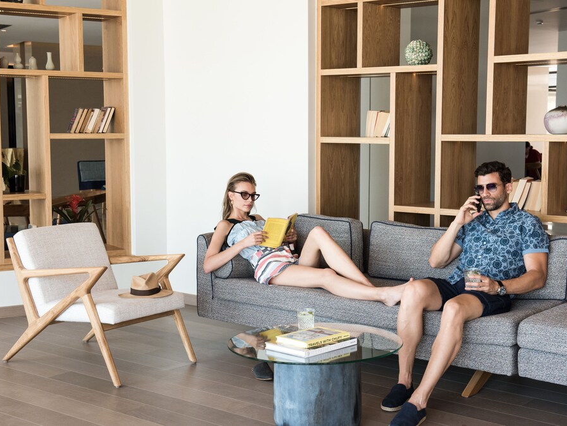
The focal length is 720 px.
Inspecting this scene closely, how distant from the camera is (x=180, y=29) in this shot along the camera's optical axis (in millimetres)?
5988

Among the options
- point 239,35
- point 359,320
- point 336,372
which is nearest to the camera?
point 336,372

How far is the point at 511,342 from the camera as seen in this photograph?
3400mm

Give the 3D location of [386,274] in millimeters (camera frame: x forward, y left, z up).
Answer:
(4528, -651, -388)

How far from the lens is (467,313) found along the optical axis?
3448mm

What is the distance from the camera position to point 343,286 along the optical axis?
4038 mm

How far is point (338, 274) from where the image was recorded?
427cm

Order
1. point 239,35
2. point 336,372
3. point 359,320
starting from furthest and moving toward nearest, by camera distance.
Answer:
point 239,35 > point 359,320 > point 336,372

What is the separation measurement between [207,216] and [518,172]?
4.94 m

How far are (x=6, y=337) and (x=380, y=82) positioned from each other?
3.79 m

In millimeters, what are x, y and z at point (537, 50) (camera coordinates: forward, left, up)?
(11858, -4238, 2698)

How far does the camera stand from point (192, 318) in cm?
552

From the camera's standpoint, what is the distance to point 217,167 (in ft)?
19.1

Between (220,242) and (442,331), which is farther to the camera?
(220,242)

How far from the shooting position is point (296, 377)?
3.15 meters

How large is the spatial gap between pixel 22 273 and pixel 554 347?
2.95 meters

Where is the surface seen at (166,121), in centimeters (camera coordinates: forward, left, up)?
(615, 100, 79)

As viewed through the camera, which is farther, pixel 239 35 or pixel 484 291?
pixel 239 35

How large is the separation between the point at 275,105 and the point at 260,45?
0.48 meters

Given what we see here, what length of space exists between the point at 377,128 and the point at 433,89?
156 inches

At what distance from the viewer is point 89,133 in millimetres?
5947

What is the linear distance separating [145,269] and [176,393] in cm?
245
